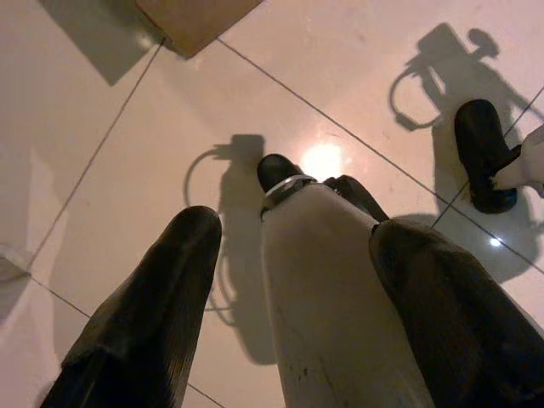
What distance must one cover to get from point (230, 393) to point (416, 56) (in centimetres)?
69.0

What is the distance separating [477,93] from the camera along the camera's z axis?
0.57 meters

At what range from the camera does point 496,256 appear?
0.62 m

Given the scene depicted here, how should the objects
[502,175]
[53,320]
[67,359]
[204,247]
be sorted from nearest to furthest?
[67,359], [204,247], [502,175], [53,320]

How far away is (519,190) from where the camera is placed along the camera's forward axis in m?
0.60

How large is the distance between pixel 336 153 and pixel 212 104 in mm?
226

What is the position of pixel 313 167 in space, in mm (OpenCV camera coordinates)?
(70, -69, 598)

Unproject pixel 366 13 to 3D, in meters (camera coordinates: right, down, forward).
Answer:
(0.154, -0.317, 0.555)

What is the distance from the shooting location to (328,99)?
57.9cm

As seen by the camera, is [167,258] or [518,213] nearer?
[167,258]

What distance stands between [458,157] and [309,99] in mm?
277

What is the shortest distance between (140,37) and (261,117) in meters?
0.23

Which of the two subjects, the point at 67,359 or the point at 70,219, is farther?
the point at 70,219

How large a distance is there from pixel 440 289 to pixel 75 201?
2.170 ft

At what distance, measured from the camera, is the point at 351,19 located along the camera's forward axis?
0.56 metres

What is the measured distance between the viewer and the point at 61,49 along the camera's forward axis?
562 millimetres

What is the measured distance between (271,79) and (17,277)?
1.840 ft

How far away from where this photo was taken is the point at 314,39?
56.4 cm

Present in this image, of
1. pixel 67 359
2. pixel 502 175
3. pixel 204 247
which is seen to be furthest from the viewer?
pixel 502 175

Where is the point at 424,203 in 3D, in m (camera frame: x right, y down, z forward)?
(0.268, -0.006, 0.604)

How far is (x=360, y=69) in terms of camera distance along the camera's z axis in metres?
0.57

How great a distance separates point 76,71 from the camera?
56.6 centimetres

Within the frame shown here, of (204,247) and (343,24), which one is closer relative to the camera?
(204,247)
